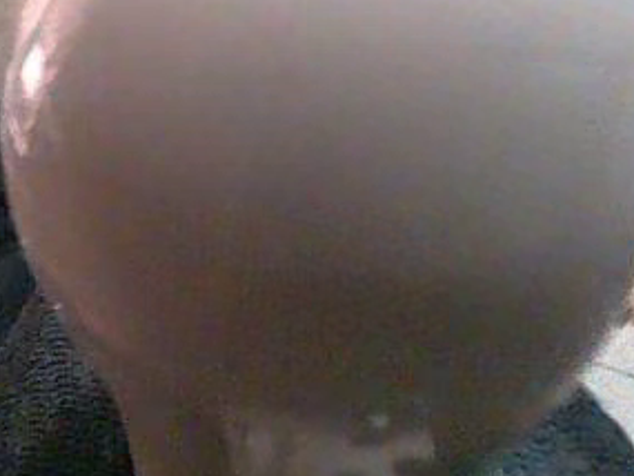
camera range to the spot at pixel column 292, row 107: 0.055 m
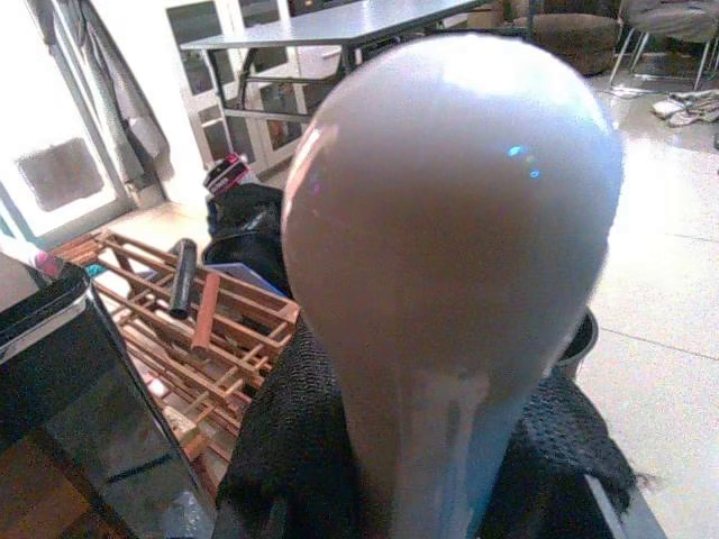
camera range to the spot at pixel column 235, row 248: 0.944 m
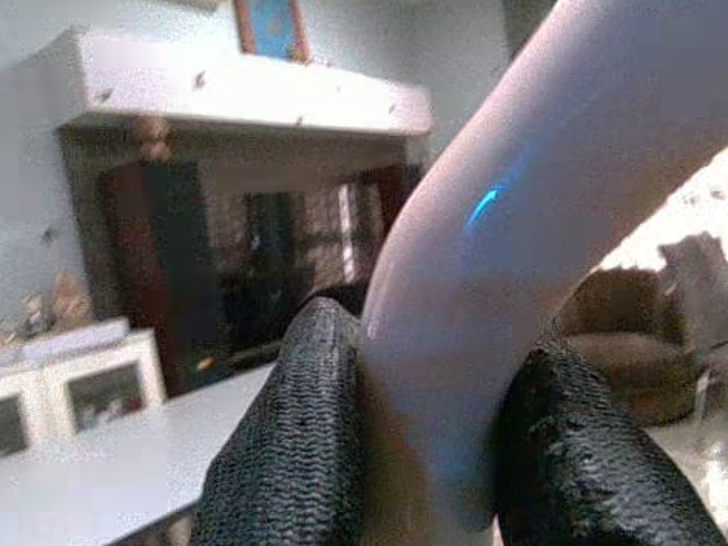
camera range to the spot at pixel column 364, row 397: 0.077 m
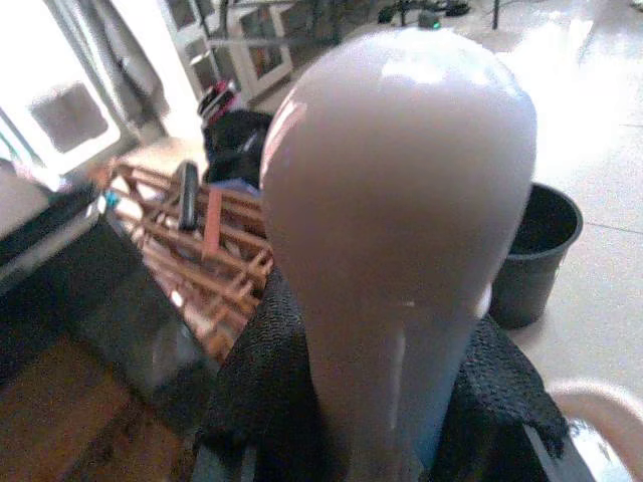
camera range to the spot at pixel column 329, row 454: 0.063 m
